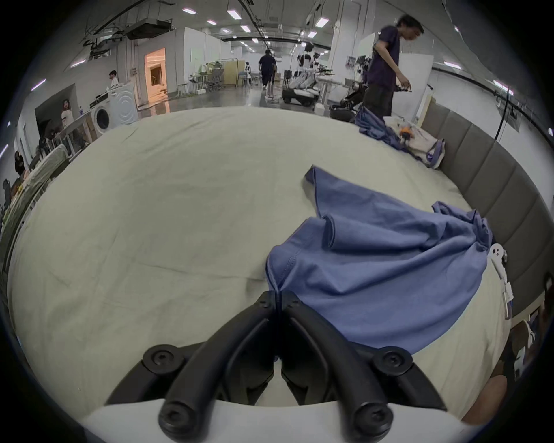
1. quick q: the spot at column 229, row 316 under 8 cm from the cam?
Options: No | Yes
No
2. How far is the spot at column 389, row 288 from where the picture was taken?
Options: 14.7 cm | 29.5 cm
14.7 cm
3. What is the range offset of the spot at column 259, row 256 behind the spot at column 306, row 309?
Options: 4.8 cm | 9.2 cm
9.2 cm
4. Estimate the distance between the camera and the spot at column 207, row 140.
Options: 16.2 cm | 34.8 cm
34.8 cm
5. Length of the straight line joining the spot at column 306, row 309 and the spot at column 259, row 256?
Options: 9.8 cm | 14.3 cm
9.8 cm
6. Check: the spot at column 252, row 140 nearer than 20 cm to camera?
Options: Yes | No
No
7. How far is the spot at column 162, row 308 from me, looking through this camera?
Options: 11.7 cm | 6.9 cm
11.7 cm
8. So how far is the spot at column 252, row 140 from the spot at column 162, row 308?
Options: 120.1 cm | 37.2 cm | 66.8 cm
37.2 cm
